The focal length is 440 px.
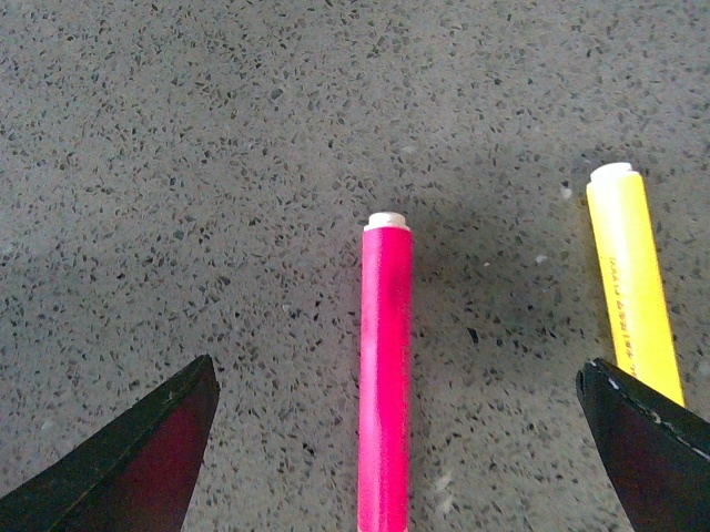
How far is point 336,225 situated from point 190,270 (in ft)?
0.179

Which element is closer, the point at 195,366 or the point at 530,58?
the point at 195,366

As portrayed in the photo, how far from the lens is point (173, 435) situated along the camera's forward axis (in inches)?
3.16

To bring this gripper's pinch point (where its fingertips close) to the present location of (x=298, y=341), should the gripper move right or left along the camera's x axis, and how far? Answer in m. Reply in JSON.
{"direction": "left", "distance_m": 0.027}

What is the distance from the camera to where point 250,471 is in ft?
0.482

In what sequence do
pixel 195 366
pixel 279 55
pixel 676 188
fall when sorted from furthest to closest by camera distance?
pixel 279 55 → pixel 676 188 → pixel 195 366

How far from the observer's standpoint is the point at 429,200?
0.492ft

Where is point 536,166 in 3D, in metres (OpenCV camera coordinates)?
(0.060, -0.035, 0.147)

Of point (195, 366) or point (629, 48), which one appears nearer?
point (195, 366)

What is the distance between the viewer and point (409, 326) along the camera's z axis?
5.75 inches

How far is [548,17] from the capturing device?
152 millimetres

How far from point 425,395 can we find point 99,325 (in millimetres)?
118

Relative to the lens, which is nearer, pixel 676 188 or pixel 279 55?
pixel 676 188

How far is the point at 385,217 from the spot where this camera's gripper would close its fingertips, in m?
0.055

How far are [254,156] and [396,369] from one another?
90 mm

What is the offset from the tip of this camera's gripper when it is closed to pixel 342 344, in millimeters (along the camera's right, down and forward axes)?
(-12, 2, 48)

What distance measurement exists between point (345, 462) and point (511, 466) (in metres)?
0.053

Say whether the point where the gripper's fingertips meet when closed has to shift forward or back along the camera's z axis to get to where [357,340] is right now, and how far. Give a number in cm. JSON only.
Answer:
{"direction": "forward", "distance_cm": 4.7}

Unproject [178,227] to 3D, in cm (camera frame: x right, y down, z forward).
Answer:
(-6.4, -1.6, 15.9)

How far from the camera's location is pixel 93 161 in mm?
166

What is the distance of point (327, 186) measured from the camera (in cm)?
15.5

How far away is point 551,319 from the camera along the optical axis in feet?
0.462

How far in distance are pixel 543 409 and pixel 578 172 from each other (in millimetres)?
78

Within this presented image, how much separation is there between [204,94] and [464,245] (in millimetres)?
110

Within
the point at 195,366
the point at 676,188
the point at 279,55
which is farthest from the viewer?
the point at 279,55

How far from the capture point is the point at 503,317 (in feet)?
0.469

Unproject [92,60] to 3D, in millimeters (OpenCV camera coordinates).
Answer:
(-103, -83, 171)
